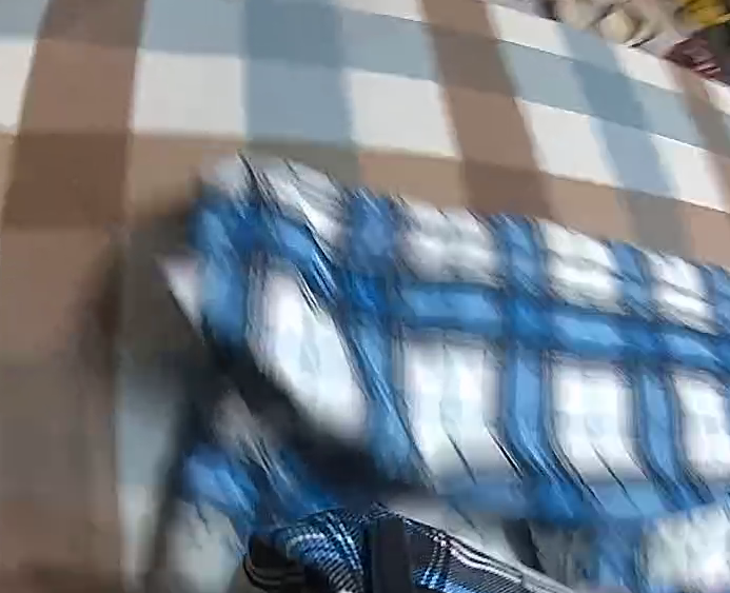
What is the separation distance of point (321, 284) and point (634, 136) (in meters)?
0.30

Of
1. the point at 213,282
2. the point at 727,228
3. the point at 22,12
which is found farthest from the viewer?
the point at 727,228

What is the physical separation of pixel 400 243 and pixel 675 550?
0.616 ft

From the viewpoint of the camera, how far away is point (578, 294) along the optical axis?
295 mm

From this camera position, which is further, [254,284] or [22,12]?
[22,12]

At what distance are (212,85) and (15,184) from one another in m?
0.11

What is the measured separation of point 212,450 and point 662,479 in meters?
0.20

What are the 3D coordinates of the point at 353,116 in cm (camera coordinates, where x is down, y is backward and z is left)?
(-9.3, -32.4, 0.6)

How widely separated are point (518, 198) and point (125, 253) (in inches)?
7.99

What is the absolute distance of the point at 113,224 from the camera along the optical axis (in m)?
0.25

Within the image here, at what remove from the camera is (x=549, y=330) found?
0.28m

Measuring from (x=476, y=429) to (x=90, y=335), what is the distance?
154mm

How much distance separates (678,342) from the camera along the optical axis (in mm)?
311

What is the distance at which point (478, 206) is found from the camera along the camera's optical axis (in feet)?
1.07

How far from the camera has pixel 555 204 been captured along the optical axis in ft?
1.14

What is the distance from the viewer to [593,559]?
0.24m

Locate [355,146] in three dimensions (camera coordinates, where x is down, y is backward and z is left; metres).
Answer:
(-0.074, -0.315, 0.005)

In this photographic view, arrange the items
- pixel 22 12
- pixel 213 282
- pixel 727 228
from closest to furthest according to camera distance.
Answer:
1. pixel 213 282
2. pixel 22 12
3. pixel 727 228

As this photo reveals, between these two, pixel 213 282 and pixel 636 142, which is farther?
pixel 636 142

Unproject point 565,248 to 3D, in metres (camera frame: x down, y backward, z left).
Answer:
(-0.025, -0.303, -0.097)

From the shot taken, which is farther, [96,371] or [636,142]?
[636,142]

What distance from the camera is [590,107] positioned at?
40.6cm

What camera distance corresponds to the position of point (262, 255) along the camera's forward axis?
0.21 meters
